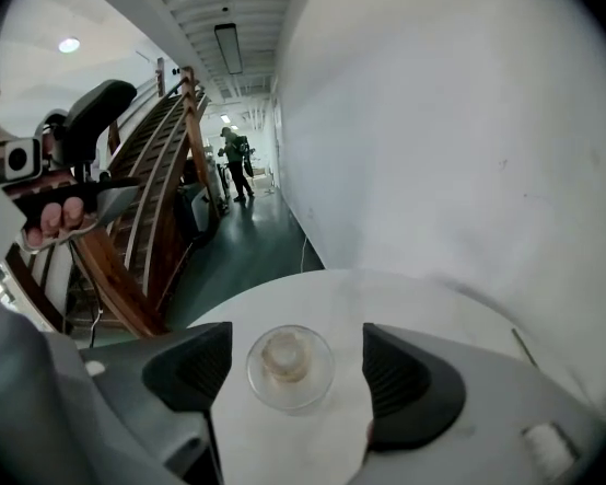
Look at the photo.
The point at (164, 326) has a depth from the camera of 86.9 centimetres.
The depth of the point at (383, 206) exceeds that of the point at (312, 314) by 31.6 centimetres.
Straight-line distance, the point at (312, 314) to the corridor seen at (264, 216): 250.3 centimetres.
When the corridor seen at (264, 216) and the point at (197, 295) are compared by distance to the camera, the closer is the point at (197, 295).
